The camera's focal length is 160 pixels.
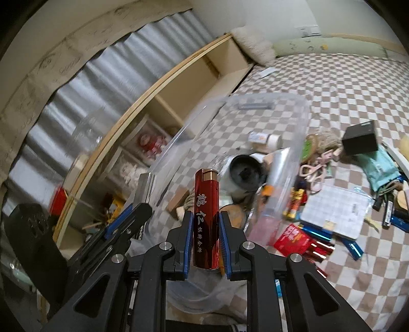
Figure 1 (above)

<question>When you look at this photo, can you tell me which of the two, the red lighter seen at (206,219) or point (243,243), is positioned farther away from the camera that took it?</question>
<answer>the red lighter seen at (206,219)</answer>
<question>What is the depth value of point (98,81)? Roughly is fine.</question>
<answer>57 centimetres</answer>
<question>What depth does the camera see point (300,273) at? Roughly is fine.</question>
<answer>5 centimetres</answer>
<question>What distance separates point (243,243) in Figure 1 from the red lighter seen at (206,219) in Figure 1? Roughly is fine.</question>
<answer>4 centimetres</answer>
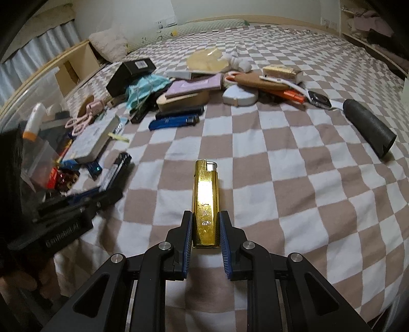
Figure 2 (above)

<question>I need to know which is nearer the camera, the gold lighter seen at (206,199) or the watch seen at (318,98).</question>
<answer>the gold lighter</answer>
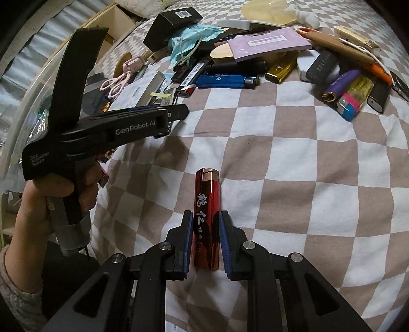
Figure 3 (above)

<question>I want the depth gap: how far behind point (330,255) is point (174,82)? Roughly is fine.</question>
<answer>14 centimetres</answer>
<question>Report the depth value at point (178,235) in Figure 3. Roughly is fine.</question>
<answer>9 centimetres</answer>
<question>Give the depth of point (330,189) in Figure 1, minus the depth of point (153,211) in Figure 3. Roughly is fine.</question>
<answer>13 centimetres</answer>
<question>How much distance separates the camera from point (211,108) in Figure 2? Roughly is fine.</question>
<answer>23 centimetres</answer>
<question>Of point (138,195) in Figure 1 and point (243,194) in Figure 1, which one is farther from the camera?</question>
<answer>point (243,194) in Figure 1</answer>
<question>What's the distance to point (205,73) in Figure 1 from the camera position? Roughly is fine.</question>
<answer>95 centimetres</answer>
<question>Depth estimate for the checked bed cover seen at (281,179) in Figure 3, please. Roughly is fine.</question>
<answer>11 centimetres</answer>
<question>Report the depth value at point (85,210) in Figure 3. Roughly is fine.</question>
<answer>12 centimetres</answer>
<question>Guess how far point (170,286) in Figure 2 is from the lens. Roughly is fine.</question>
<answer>10 centimetres</answer>
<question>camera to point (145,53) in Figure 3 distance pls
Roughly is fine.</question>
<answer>29 centimetres</answer>
